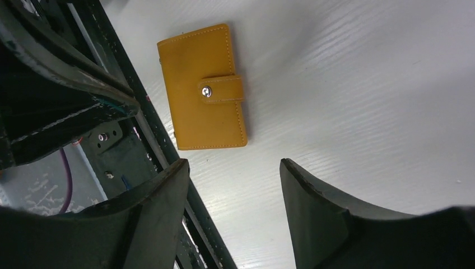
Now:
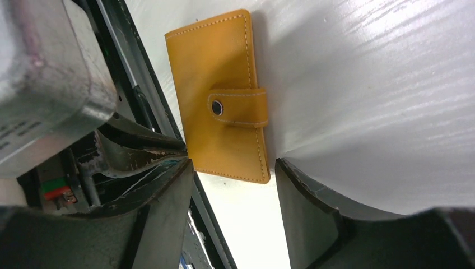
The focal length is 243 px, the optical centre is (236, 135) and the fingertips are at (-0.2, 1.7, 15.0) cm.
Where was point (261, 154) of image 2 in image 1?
[240, 122]
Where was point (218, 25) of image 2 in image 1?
[203, 35]
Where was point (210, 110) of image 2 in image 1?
[200, 94]
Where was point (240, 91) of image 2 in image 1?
[224, 77]
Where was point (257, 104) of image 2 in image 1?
[238, 85]
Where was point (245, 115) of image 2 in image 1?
[229, 94]
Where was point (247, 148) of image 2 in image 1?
[229, 120]
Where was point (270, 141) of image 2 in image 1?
[245, 114]
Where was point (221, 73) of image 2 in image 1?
[207, 68]
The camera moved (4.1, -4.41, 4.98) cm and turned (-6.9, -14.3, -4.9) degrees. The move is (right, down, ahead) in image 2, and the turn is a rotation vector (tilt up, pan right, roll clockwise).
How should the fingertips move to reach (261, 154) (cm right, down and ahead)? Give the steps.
Same point in image 1: (240, 122)
Lens distortion: small
Corrected for the turn = (240, 122) rotated by (6.9, 14.3, 4.9) degrees = (305, 94)
Parallax in y = 94 − 154 = -60 px
Pixels from centre = 94 − 135 = -41 px
Depth = (focal length × move down − pixels from centre × move ahead) ÷ parallax = (243 × (-4.41) − (-41) × 4.98) ÷ (-60) = (-1071.63 − (-204.18)) ÷ (-60) = -867.45 ÷ (-60) = 14.5 cm
Right of the camera = (x − centre x) × depth ÷ focal length = (261 − 236) × 14.5 ÷ 243 = 1.5 cm
Down from the camera = (y − centre y) × depth ÷ focal length = (154 − 135) × 14.5 ÷ 243 = 1.1 cm
Offset = (right, down, depth) − fingertips = (1.5, 1.1, 14.5) − (-0.2, 1.7, 15.0) = (1.7, -0.6, -0.5) cm
Would closing now pinch that exact spot? yes
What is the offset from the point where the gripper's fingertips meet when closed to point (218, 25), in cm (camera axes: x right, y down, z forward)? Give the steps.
Same point in image 1: (203, 35)
Lens distortion: small
Corrected for the turn = (203, 35) rotated by (6.9, 14.3, 4.9) degrees = (274, -1)
Parallax in x = 274 − 218 = 56 px
Pixels from centre = 274 − 236 = 38 px
Depth = (focal length × move right − pixels from centre × move ahead) ÷ parallax = (243 × 4.1 − 38 × 4.98) ÷ 56 = (996.3 − 189.24) ÷ 56 = 807.06 ÷ 56 = 14.4 cm
Right of the camera = (x − centre x) × depth ÷ focal length = (218 − 236) × 14.4 ÷ 243 = -1.1 cm
Down from the camera = (y − centre y) × depth ÷ focal length = (25 − 135) × 14.4 ÷ 243 = -6.5 cm
Offset = (right, down, depth) − fingertips = (-1.1, -6.5, 14.4) − (-0.2, 1.7, 15.0) = (-0.9, -8.2, -0.6) cm
Would closing now pinch that exact spot? no
